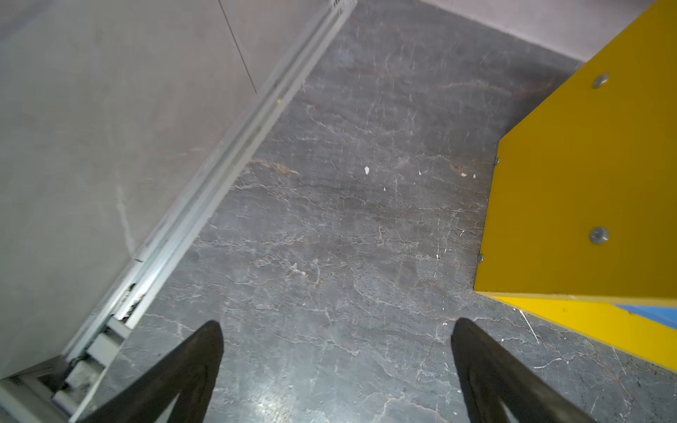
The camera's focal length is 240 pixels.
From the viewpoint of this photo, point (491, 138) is 0.33 m away.
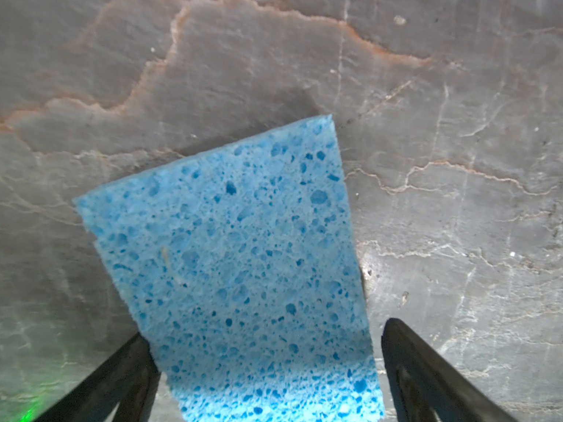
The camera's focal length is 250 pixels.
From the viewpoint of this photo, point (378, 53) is 0.08 m away.
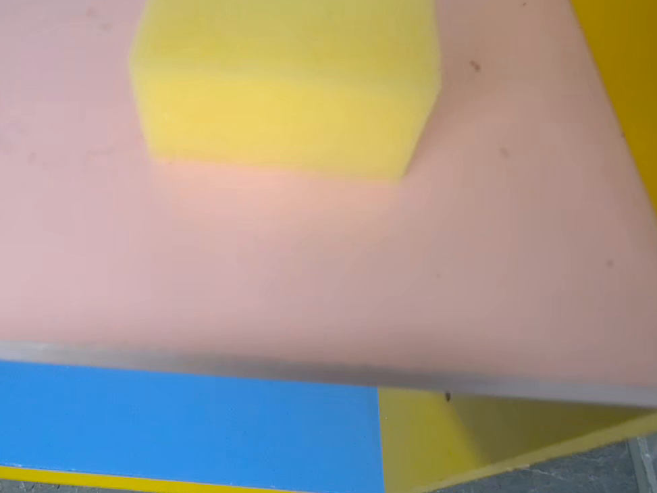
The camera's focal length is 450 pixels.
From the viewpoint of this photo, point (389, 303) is 0.11 m away.
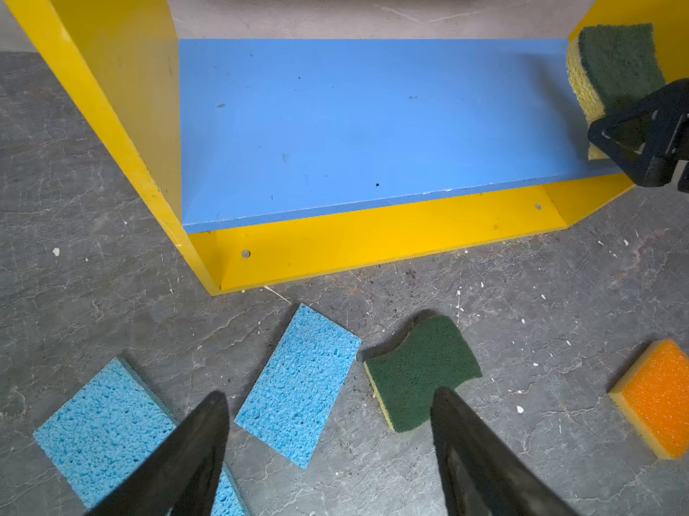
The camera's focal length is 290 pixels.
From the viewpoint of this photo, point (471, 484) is 0.08 m away.
